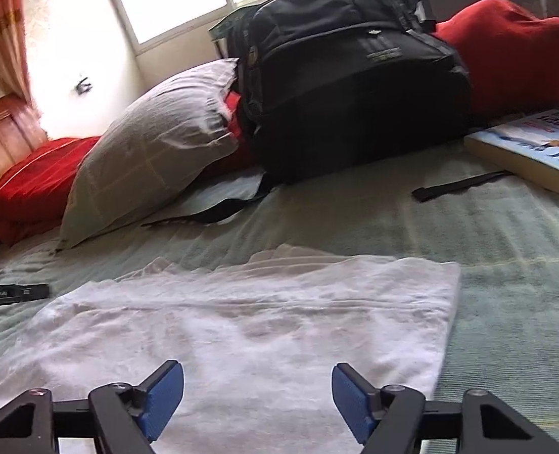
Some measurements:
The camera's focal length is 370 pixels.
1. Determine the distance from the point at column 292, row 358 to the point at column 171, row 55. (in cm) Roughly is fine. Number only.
282
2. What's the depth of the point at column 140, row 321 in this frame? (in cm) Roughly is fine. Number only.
35
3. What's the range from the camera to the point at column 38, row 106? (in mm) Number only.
1608
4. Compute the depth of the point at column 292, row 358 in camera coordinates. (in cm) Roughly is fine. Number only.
24
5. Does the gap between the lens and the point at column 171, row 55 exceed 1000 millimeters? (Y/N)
Y
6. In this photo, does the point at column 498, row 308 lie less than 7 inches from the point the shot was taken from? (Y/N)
N
